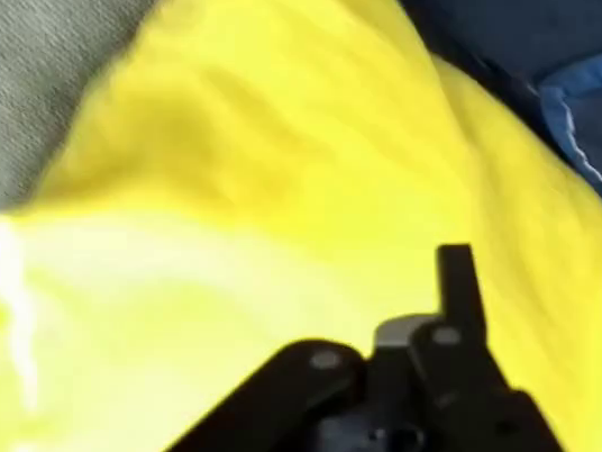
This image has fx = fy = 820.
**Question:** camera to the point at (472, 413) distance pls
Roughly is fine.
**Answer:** around 0.10 m

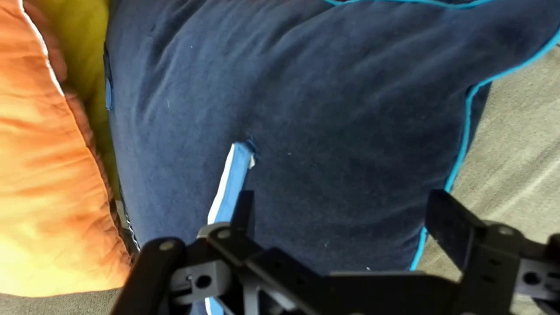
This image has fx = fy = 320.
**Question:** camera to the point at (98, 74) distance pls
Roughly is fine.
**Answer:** around 0.39 m

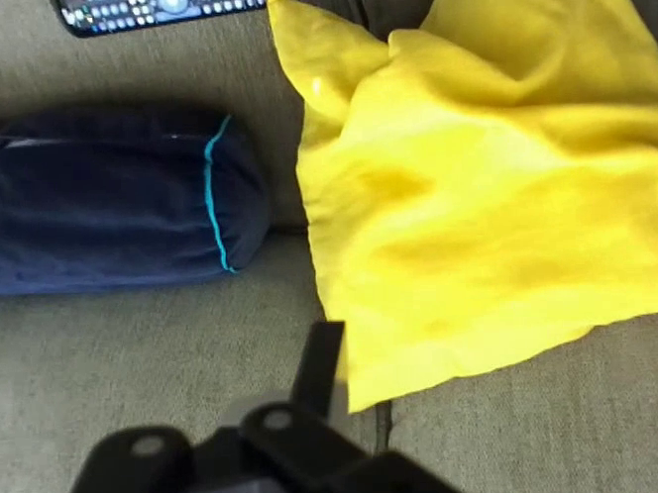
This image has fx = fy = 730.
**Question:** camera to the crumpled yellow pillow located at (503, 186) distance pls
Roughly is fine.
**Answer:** around 0.55 m

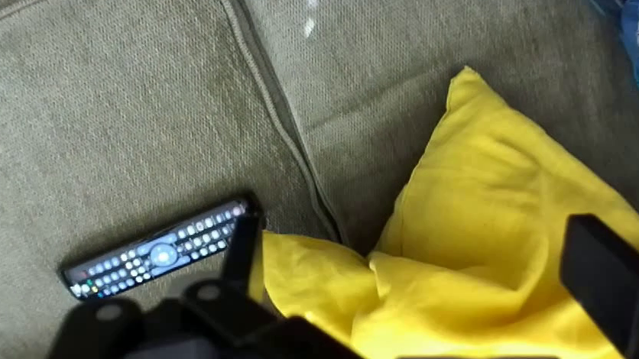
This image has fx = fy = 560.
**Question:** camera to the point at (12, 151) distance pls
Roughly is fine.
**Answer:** around 0.53 m

